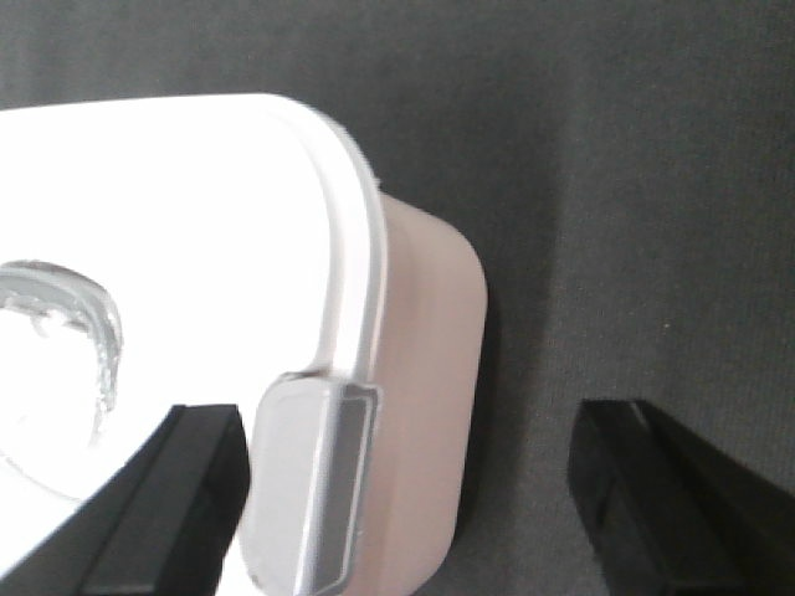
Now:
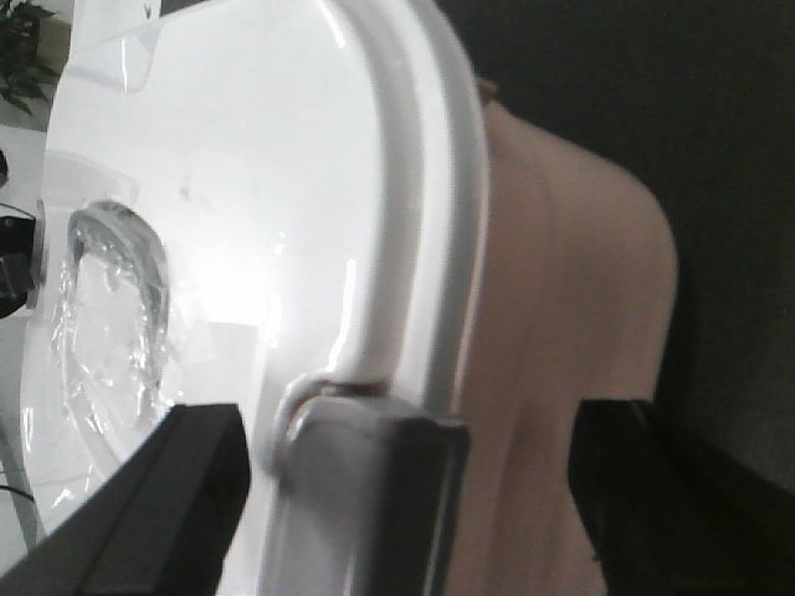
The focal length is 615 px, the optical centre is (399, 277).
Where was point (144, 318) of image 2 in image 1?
[102, 355]
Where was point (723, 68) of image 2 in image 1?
[504, 157]
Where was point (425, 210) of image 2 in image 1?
[349, 261]
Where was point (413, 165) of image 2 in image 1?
[340, 235]
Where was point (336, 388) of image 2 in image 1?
[294, 375]
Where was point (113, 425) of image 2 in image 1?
[53, 452]
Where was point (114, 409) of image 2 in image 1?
[54, 438]
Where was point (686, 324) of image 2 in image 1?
[495, 329]
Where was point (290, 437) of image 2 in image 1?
[263, 413]
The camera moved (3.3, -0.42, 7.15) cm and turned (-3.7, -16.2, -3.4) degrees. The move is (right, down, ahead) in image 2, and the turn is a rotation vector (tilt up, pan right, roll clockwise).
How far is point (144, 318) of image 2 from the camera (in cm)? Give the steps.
Same point in image 1: (102, 355)
Lens distortion: small
Without the rotation = (102, 355) rotated by (3.7, 16.2, 3.4) degrees = (294, 298)
Disparity in x = 294 − 144 = 150 px
Pixels from centre = 294 − 399 = -105 px
Depth = (focal length × move right − pixels from centre × move ahead) / disparity = (615 × 3.3 − (-105) × 7.15) / 150 = (2029.5 − (-750.75)) / 150 = 2780.25 / 150 = 18.5 cm
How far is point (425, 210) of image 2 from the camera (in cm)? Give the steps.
Same point in image 1: (349, 261)
Lens distortion: small
Without the rotation = (349, 261) rotated by (3.7, 16.2, 3.4) degrees = (527, 223)
Disparity in x = 527 − 425 = 102 px
Pixels from centre = 527 − 399 = 128 px
Depth = (focal length × move right − pixels from centre × move ahead) / disparity = (615 × 3.3 − 128 × 7.15) / 102 = (2029.5 − 915.2) / 102 = 1114.3 / 102 = 10.9 cm
